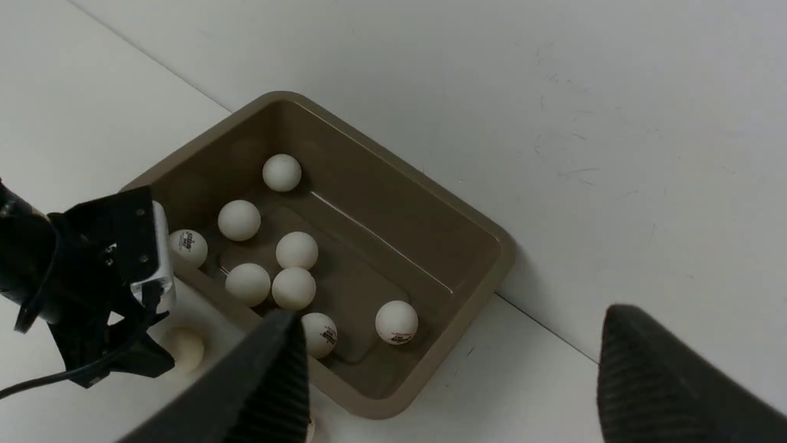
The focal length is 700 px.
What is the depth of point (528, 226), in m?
0.648
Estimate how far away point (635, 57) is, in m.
0.492
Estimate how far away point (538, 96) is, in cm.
55.8
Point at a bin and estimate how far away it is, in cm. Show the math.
Location: (498, 249)
Endpoints: (189, 142), (456, 343)
Size in pixels = √((456 − 189)² + (343 − 142)²) = 334 px
True size ≈ 31.2 cm
Distance from the camera = focal length × true size ÷ size in pixels = 700 × 31.2 ÷ 334 = 65.4 cm
